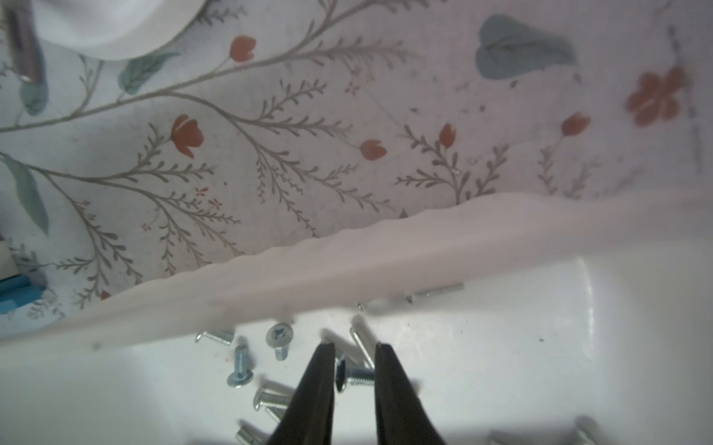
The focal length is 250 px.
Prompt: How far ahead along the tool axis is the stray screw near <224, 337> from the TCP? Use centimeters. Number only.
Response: 2.2

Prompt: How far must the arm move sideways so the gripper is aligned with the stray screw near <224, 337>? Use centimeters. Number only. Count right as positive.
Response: -6.5

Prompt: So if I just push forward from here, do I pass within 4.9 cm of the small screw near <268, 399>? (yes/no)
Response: No.

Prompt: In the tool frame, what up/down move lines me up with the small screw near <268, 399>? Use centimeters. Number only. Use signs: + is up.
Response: -5.1

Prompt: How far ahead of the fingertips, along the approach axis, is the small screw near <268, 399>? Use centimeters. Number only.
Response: 1.5

